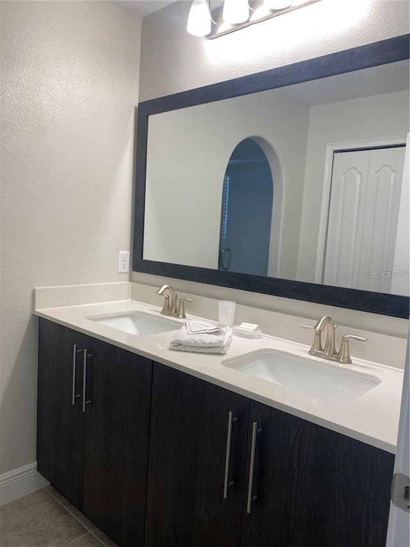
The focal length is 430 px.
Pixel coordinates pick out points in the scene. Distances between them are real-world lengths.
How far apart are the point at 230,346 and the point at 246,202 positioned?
0.65m

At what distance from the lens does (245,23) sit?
6.02ft

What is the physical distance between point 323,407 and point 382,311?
0.54m

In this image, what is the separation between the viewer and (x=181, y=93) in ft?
6.96

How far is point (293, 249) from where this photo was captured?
170cm

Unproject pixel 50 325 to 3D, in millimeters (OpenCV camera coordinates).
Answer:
(-707, 237, 1961)

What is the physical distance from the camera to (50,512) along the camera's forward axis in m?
1.96

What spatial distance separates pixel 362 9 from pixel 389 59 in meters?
0.23

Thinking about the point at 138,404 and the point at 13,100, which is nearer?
the point at 138,404

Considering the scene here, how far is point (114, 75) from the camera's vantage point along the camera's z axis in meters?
2.22

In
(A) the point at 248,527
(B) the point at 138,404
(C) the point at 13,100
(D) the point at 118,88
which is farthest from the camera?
(D) the point at 118,88

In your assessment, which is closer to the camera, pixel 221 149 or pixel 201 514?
pixel 201 514

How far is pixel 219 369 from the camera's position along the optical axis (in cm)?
134

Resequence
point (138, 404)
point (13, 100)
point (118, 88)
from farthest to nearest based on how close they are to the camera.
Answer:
point (118, 88)
point (13, 100)
point (138, 404)

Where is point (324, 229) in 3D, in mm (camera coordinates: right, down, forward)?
(447, -163, 1607)

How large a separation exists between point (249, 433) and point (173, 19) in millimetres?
1991

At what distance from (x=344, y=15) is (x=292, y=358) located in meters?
1.26

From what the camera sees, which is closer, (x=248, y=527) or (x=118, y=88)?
(x=248, y=527)

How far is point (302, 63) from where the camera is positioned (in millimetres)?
1659

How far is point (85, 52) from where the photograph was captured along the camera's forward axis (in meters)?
2.08

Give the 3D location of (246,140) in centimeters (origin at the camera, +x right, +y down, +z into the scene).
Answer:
(18, -58, 189)

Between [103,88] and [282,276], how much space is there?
1.32 m

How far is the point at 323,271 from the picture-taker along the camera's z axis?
162 centimetres
